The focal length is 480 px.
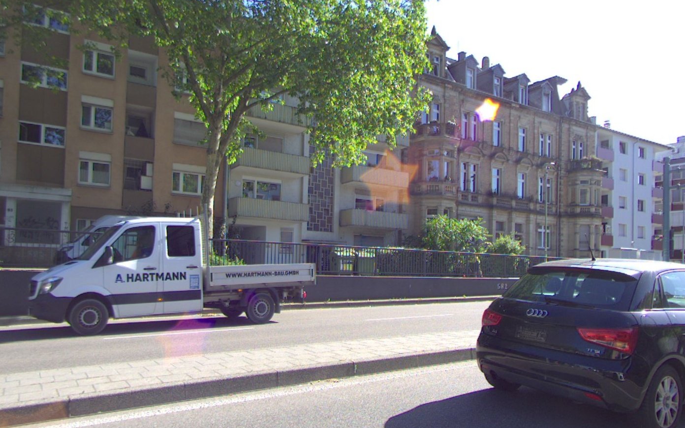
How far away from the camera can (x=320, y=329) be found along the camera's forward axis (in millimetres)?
9192

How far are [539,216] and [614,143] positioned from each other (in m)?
14.5

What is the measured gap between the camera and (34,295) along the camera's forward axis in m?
11.3

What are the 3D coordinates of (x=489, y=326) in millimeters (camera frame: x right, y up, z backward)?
(1249, -923, -4169)

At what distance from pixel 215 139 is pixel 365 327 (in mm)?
14987

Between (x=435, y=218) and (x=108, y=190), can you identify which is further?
(x=435, y=218)

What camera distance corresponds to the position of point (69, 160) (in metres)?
23.6

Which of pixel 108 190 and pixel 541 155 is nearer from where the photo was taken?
pixel 108 190

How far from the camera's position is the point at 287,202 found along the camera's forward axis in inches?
1135

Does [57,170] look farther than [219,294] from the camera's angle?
Yes

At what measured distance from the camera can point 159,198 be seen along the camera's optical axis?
26.0 metres

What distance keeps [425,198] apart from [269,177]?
11.8 m

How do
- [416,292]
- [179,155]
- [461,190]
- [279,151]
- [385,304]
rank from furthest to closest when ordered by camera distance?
[461,190] → [279,151] → [179,155] → [416,292] → [385,304]

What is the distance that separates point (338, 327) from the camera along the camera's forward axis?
377 inches

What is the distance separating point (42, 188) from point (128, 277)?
49.6 feet

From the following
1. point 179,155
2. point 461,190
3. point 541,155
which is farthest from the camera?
point 541,155

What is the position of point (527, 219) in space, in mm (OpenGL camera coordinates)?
(16051, -534, -43401)

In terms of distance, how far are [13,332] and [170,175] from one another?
61.6 feet

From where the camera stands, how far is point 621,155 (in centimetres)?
5295

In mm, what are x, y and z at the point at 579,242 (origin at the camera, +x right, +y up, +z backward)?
(21683, -2637, -45997)

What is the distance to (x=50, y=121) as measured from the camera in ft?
77.0

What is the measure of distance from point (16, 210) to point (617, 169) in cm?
5396

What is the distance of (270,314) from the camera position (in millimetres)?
12029
